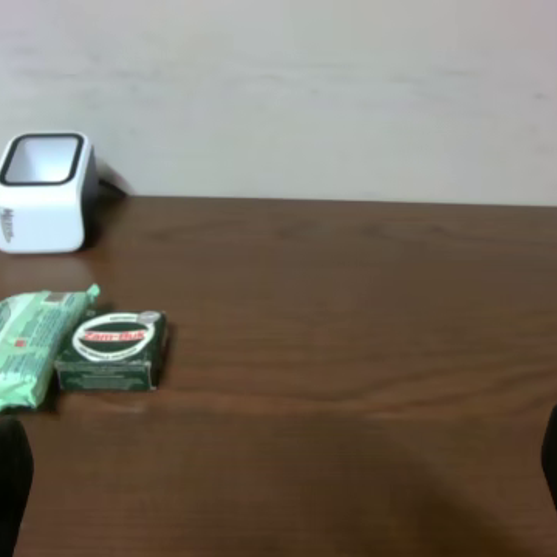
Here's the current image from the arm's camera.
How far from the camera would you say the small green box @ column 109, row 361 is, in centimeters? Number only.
32
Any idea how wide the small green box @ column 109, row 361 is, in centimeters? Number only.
6
